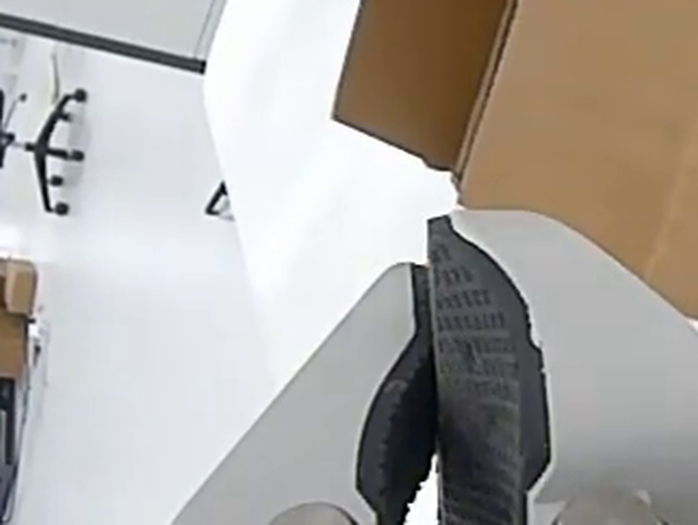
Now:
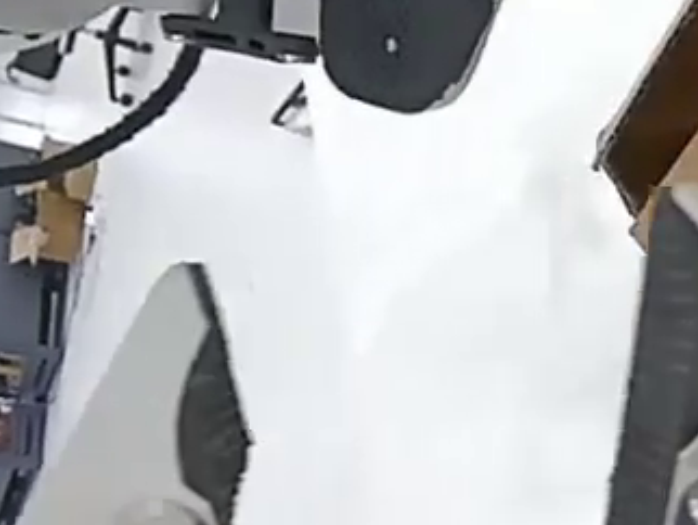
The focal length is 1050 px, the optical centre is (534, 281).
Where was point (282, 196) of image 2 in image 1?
[214, 286]
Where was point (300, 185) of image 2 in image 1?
[229, 274]
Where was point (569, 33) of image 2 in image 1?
hidden
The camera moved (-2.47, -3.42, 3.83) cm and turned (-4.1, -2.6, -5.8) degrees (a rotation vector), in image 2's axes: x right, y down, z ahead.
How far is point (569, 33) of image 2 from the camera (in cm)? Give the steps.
In image 1: hidden, so can't triangulate
Depth by eye ≈ 40.4 cm
